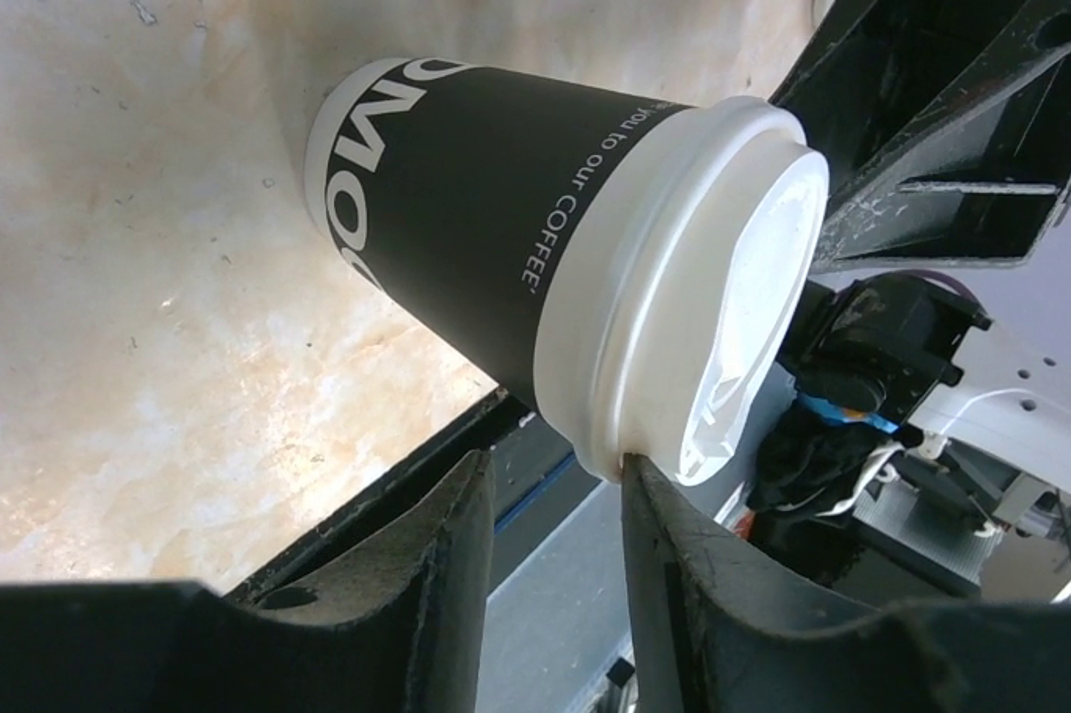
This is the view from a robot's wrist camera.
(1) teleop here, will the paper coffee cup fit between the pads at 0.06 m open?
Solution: nope
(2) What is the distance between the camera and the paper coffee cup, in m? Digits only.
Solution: 0.126
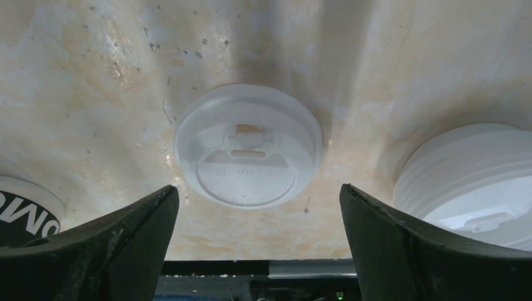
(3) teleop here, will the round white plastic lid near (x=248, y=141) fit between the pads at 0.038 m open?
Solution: nope
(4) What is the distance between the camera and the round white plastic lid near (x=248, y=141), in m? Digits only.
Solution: 0.147
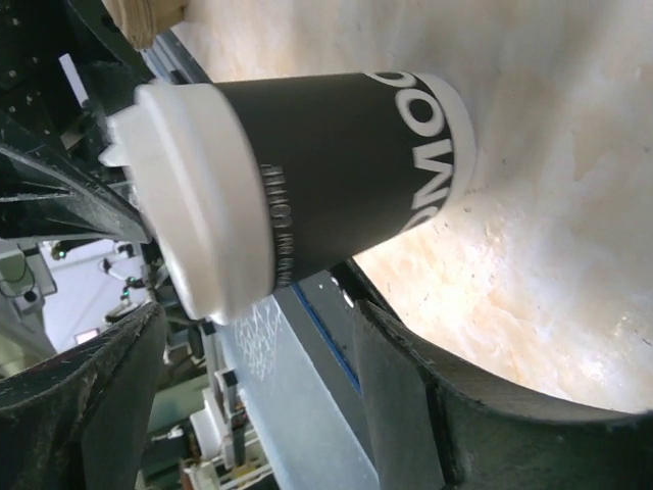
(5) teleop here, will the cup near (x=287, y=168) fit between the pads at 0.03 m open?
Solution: nope
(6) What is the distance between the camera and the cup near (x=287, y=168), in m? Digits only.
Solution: 0.129
